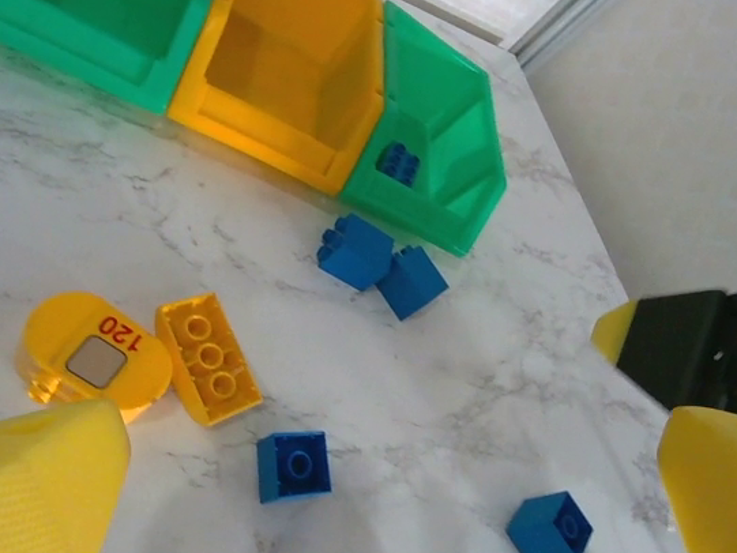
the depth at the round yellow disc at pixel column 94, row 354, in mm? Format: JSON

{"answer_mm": 231}

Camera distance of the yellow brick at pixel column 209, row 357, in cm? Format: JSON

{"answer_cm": 28.1}

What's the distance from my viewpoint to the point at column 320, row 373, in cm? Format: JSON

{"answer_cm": 33.2}

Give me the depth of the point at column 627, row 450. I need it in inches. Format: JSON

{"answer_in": 19.4}

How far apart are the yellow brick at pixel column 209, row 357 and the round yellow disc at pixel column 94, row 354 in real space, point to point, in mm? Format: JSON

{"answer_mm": 61}

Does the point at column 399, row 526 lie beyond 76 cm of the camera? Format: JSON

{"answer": false}

